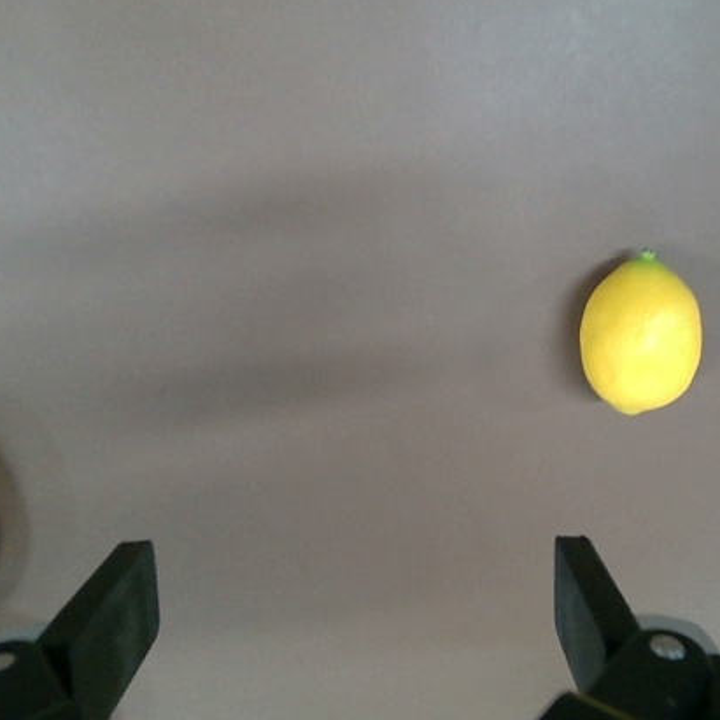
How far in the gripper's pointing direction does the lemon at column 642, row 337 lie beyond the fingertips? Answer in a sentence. The gripper's remaining advance to be level with the lemon at column 642, row 337 is 19.3 centimeters.
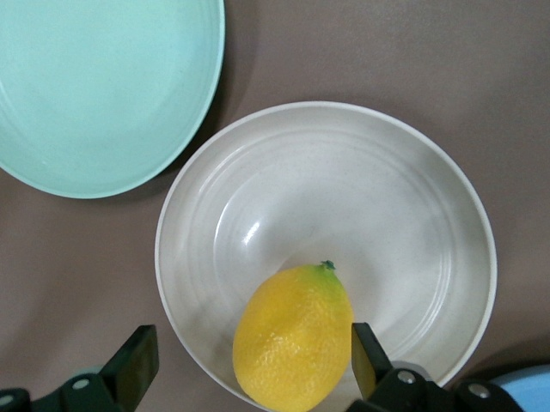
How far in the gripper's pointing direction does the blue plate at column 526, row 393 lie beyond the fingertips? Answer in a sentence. The gripper's remaining advance to be level with the blue plate at column 526, row 393 is 1.1 centimeters.
